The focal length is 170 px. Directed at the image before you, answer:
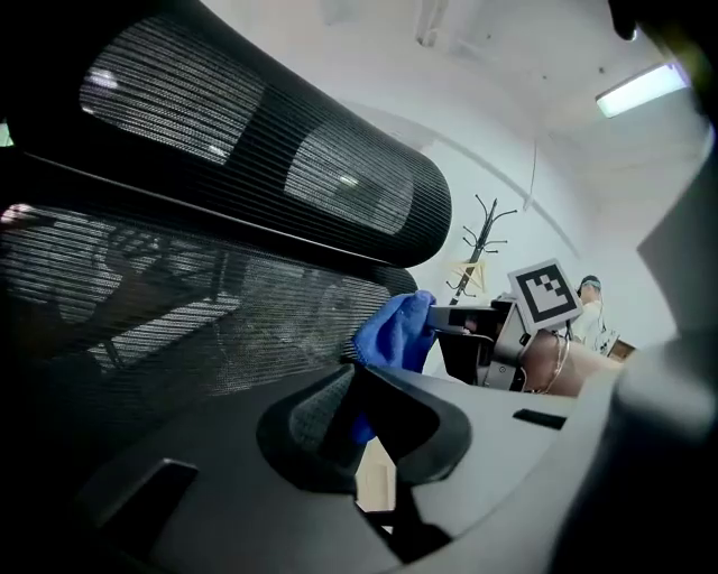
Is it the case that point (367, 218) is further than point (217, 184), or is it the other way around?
point (367, 218)

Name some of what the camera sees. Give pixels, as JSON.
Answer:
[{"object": "cloth", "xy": [394, 333]}]

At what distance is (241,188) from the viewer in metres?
0.085

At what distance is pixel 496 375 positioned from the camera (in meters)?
0.140

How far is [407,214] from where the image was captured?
0.525ft

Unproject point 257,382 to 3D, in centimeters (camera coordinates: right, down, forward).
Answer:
(-9.5, 9.4, 13.5)

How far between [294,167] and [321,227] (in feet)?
0.159

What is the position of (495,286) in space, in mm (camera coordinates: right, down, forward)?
(1215, 17, 1251)

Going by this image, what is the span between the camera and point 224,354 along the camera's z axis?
111 millimetres

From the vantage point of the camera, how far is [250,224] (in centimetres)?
9.7

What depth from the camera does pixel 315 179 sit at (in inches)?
4.51

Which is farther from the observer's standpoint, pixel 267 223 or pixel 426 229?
pixel 426 229

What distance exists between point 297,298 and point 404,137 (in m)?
1.835

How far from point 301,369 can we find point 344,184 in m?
0.187

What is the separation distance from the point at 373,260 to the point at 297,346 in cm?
11.5

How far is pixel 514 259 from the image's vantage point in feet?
3.923

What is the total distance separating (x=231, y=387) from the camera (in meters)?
0.117
